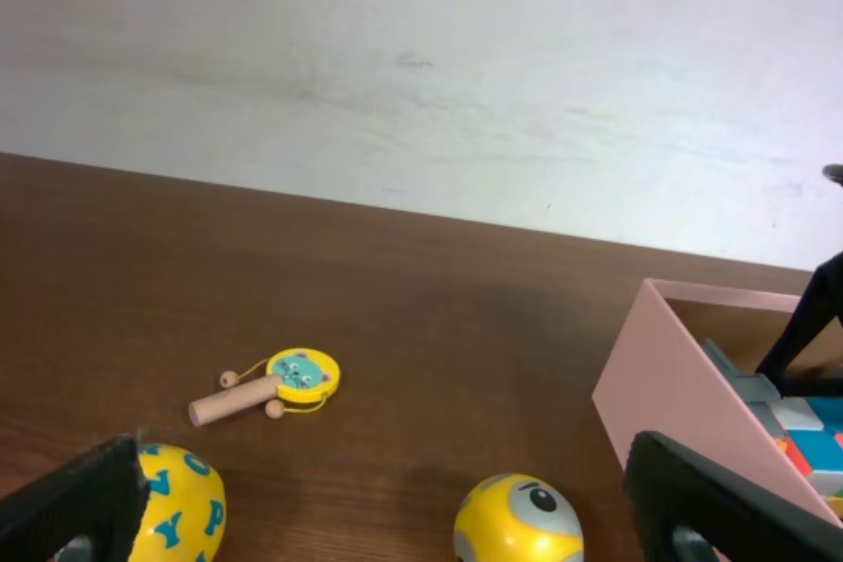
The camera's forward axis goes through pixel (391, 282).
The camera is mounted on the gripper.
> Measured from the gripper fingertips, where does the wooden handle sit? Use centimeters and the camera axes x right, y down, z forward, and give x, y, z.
(-9.7, 3.8, 21.4)
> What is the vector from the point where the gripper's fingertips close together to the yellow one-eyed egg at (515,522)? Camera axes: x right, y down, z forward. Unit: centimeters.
(5.4, 6.9, 12.0)
